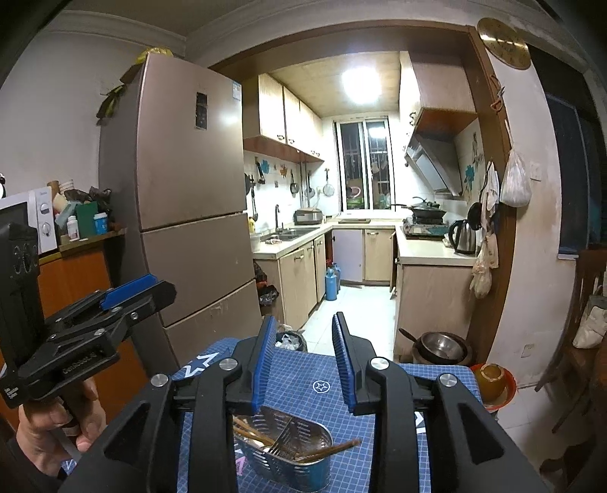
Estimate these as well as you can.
what is distance of the blue grid mat at pixel x=303, y=383 to the camera
51 cm or so.
How far does the blue grid mat at pixel x=303, y=383 sit from pixel x=326, y=227?
About 231 cm apart.
Compared with pixel x=326, y=227, is pixel x=346, y=86 farther from the camera? Yes or no?
no
What is the distance between the camera and pixel x=321, y=445?
Roughly 26 cm from the viewpoint.
For the log: distance between pixel x=446, y=204 and pixel x=321, y=445?
Roughly 220 cm in a straight line.
